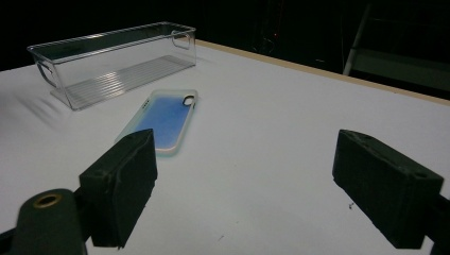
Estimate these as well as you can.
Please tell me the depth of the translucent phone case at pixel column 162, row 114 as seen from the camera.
326 millimetres.
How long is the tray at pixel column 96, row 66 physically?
256 millimetres.
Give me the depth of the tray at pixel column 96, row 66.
331 millimetres.
